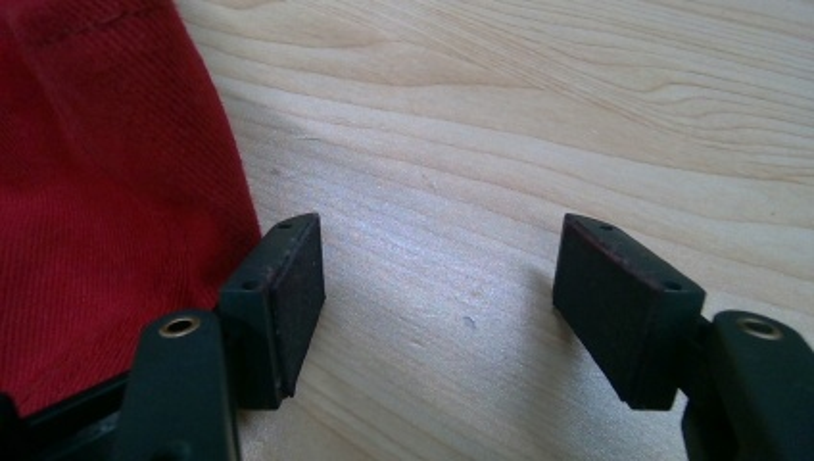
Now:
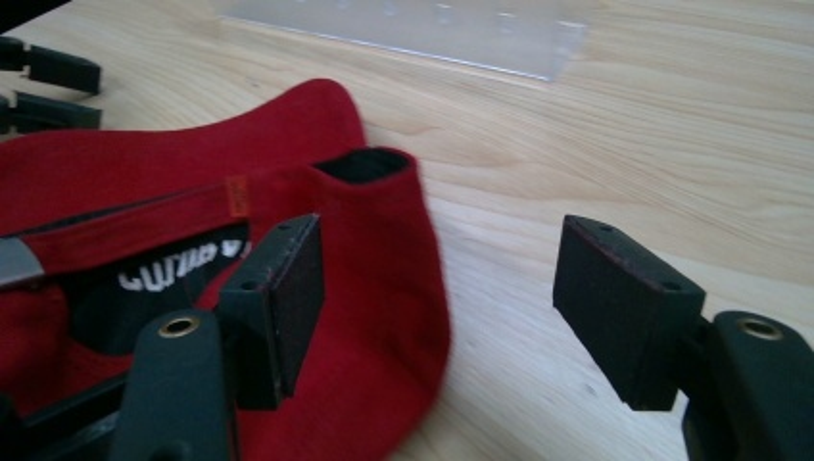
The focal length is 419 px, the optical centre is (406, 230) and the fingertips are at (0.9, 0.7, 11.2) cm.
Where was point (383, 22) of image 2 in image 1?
out of view
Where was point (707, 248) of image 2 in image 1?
[606, 138]
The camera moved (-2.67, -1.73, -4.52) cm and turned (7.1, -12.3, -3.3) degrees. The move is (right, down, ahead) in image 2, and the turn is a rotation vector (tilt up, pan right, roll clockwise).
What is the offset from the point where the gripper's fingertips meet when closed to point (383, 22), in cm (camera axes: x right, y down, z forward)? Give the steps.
Same point in image 1: out of view, so can't triangulate
Estimated depth ≈ 27.9 cm
Right of the camera = (x - centre x) × depth / focal length = (383 - 406) × 27.9 / 419 = -1.5 cm
Down from the camera = (y - centre y) × depth / focal length = (22 - 230) × 27.9 / 419 = -13.9 cm
From the fingertips = (right, down, depth) - fingertips = (-1.5, -13.9, 27.9) - (0.9, 0.7, 11.2) = (-2.4, -14.6, 16.7) cm
Between the fingers? no
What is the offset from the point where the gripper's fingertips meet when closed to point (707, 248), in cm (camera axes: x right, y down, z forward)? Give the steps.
Same point in image 1: (606, 138)
Lens distortion: small
Without the rotation = (606, 138) rotated by (-7.1, 12.3, 3.3) degrees = (730, 198)
Parallax in y = 198 - 248 = -50 px
Pixels from centre = 198 - 230 = -32 px
Depth = (focal length × move down - pixels from centre × move ahead) / parallax = (419 × (-1.73) - (-32) × (-4.52)) / (-50) = (-724.87 - 144.64) / (-50) = -869.51 / (-50) = 17.4 cm
Right of the camera ≈ 12.7 cm
Down from the camera ≈ 0.8 cm
From the fingertips = (right, down, depth) - fingertips = (12.7, 0.8, 17.4) - (0.9, 0.7, 11.2) = (11.8, 0.1, 6.2) cm
Between the fingers? no
